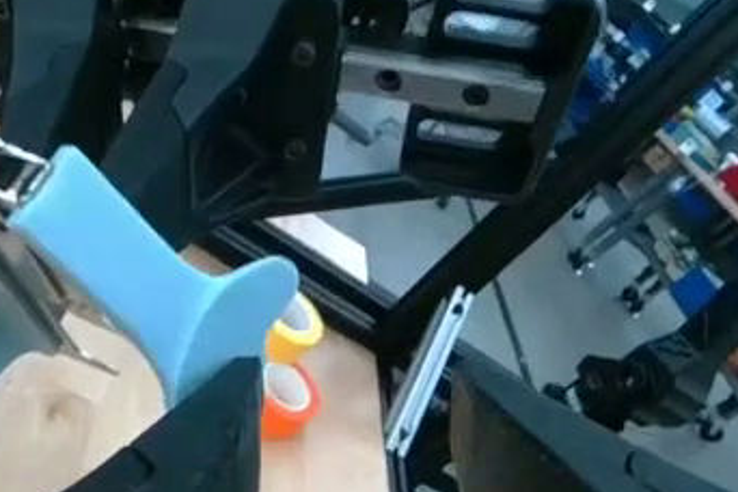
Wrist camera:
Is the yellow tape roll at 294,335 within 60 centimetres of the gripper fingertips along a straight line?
Yes.

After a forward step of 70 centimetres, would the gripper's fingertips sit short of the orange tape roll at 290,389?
No.

